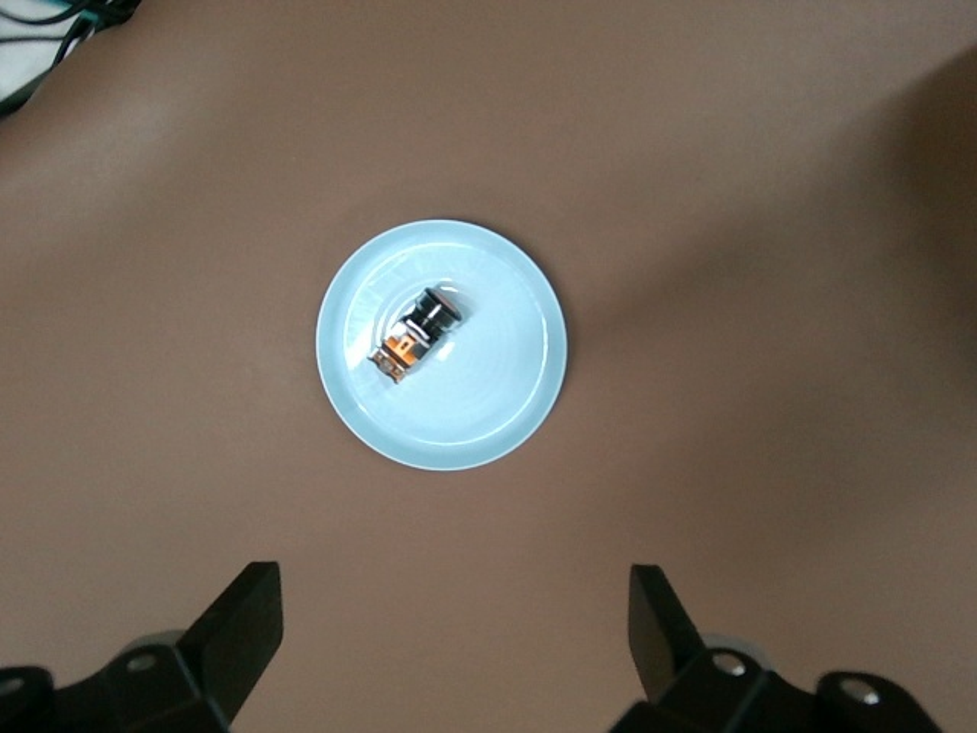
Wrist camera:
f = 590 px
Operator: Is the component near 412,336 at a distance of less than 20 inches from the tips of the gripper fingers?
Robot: yes
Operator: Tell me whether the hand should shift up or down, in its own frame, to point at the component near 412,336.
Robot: up
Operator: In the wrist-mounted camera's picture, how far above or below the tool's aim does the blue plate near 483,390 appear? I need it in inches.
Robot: up 1.0 inches
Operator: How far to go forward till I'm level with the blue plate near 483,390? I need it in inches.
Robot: about 11.4 inches
